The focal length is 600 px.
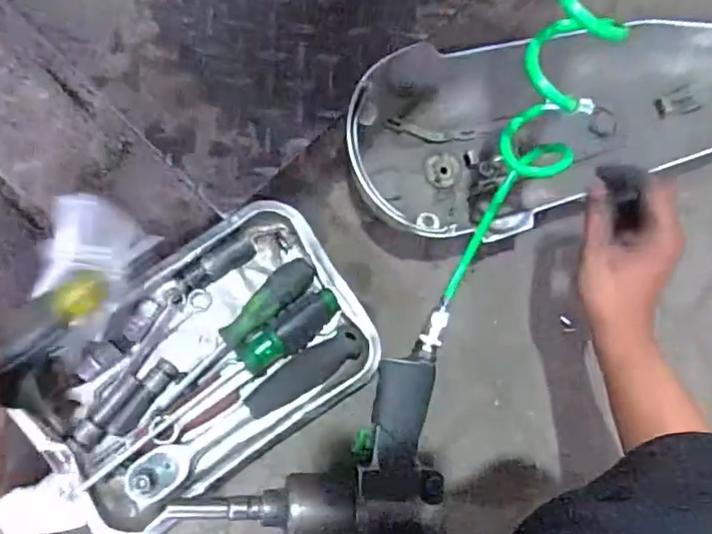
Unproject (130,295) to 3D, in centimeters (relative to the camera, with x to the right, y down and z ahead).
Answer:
(-20.3, 2.6, 54.4)

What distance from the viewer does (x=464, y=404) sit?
2.066ft

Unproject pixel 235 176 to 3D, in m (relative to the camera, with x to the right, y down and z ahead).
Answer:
(-0.116, -0.086, 0.582)

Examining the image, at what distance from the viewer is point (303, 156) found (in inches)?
23.91

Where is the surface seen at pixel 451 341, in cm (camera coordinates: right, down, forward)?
(10.3, 8.0, 63.6)

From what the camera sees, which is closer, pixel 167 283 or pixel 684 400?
pixel 684 400

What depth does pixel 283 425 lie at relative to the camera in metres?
0.566

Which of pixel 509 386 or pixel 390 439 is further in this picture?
pixel 509 386

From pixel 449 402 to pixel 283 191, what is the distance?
0.279 meters

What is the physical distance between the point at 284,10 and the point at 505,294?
372 millimetres

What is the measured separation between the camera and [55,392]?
542mm

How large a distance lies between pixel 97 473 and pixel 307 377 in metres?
0.202

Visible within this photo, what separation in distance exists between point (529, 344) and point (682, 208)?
23.9cm

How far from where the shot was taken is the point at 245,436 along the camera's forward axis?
1.842 ft

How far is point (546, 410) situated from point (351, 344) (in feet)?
0.732

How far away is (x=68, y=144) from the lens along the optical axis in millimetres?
582

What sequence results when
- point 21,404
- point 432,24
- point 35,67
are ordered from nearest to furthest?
point 21,404
point 35,67
point 432,24

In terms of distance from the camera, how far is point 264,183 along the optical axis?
58.9cm

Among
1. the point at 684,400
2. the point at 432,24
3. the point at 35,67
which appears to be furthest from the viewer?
the point at 432,24

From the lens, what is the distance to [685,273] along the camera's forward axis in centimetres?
68.5

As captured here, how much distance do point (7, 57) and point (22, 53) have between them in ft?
0.046

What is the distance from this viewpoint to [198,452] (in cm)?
54.9

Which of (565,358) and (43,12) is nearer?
(43,12)
